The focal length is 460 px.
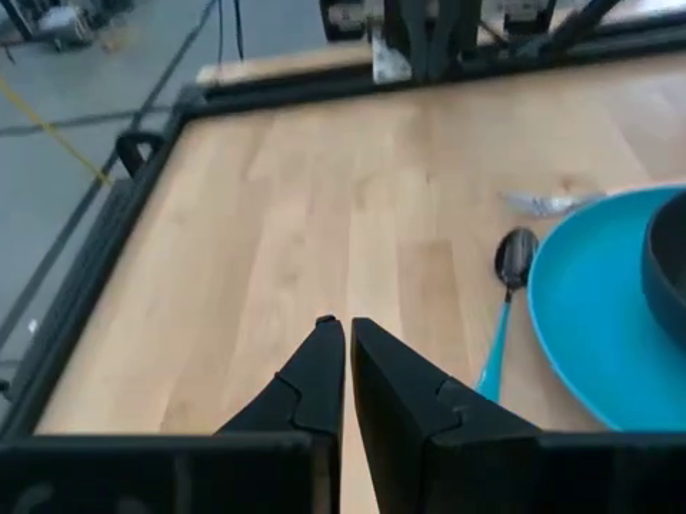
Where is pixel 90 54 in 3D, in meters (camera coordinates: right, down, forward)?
(-1.984, -1.592, 3.480)

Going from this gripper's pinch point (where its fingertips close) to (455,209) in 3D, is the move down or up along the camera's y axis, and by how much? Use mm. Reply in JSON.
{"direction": "up", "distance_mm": 67}

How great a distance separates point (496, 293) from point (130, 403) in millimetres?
313

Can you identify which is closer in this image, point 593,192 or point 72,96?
point 593,192

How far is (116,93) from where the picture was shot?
2887 mm

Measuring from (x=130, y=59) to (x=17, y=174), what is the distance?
51.36 inches

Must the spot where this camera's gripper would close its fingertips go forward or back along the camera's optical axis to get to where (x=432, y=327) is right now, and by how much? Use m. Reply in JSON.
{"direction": "forward", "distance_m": 0.265}

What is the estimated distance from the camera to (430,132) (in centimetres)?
55.9

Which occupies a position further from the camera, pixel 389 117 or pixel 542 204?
pixel 389 117

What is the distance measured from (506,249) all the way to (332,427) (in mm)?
368

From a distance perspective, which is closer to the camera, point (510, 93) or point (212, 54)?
point (510, 93)

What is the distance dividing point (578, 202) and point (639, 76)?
0.242m

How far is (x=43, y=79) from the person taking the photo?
3.296 metres

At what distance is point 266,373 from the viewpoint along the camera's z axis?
368 millimetres

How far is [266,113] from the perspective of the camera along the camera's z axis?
2.162 feet

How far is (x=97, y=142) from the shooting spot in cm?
252.2

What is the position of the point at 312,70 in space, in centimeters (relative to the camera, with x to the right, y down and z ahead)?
(-4.7, -27.9, 69.1)

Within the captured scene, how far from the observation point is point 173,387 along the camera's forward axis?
0.370 metres

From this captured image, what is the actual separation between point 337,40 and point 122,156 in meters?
0.371

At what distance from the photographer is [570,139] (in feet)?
1.673

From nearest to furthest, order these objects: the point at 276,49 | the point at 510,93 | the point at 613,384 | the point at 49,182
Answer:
the point at 613,384, the point at 510,93, the point at 49,182, the point at 276,49

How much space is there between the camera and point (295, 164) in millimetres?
558

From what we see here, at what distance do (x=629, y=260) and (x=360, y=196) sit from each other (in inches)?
9.79

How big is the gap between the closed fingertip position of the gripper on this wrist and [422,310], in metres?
0.286

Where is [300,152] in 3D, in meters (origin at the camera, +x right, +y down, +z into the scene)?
(-0.054, -0.131, 0.576)

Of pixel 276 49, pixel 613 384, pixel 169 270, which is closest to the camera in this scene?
pixel 613 384

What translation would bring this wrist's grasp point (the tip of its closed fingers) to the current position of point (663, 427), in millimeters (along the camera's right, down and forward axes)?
(190, 83, 180)
